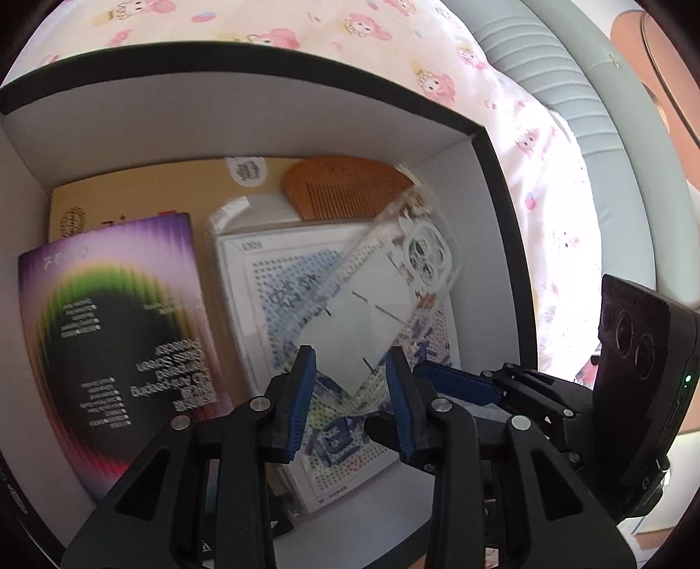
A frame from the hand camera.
The estimated distance from the surface at (556, 140) to the surface at (510, 257) is 0.373 m.
Going straight from the surface at (285, 148) to the surface at (498, 188) covers 0.142 m.
Of the surface at (556, 140) and the surface at (498, 188), the one sitting further away is the surface at (556, 140).
By my estimate, the surface at (285, 148) is 0.143 m from the camera.
The surface at (252, 228) appears at a camera distance of 0.115 m.
